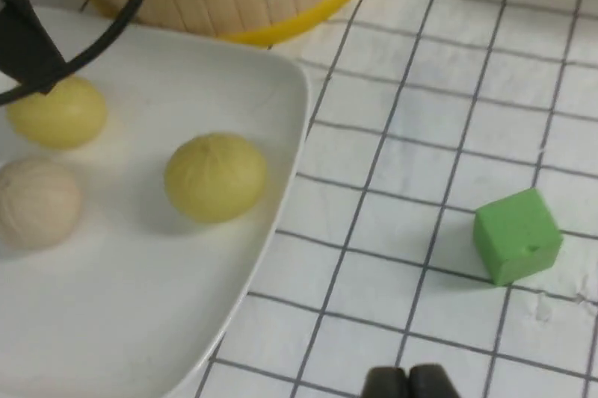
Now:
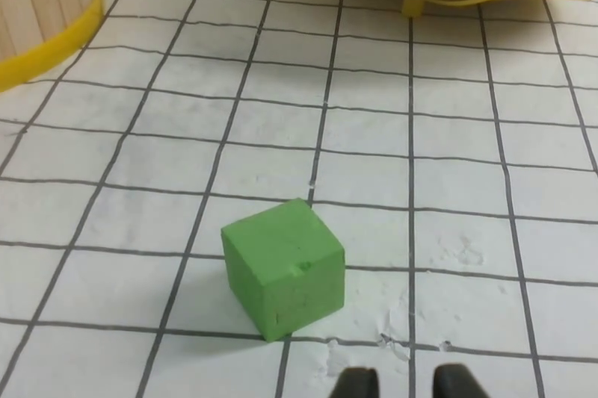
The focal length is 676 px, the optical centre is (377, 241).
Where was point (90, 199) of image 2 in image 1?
[377, 147]
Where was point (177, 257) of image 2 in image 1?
[437, 207]
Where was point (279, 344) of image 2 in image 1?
[503, 289]
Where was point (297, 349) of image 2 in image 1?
[515, 295]
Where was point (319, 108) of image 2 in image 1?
[558, 64]
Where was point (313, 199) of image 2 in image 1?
[541, 164]
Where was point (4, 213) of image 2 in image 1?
[319, 154]
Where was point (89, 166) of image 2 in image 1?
[375, 116]
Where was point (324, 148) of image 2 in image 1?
[557, 110]
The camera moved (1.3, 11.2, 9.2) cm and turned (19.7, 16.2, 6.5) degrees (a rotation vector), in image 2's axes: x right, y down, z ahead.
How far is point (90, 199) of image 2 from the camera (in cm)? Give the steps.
Match in image 1: (377, 147)
Lens distortion: small
Corrected for the turn = (377, 147) rotated by (-19.7, -16.2, -6.5) degrees = (180, 396)
Shift in y = 396 - 199 = 197 px
Pixels from centre = 396 - 241 = 155 px
Depth = (focal length · move down - pixels from centre · move ahead) / shift = (676 · 11.2 - 155 · 9.2) / 197 = (7571.2 - 1426) / 197 = 6145.2 / 197 = 31.2 cm
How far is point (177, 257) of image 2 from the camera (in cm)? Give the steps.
Match in image 1: (437, 207)
Lens distortion: small
Corrected for the turn = (437, 207) rotated by (-19.7, -16.2, -6.5) degrees = (250, 452)
Shift in y = 452 - 257 = 195 px
Pixels from centre = 452 - 241 = 211 px
Depth = (focal length · move down - pixels from centre · move ahead) / shift = (676 · 11.2 - 211 · 9.2) / 195 = (7571.2 - 1941.2) / 195 = 5630 / 195 = 28.9 cm
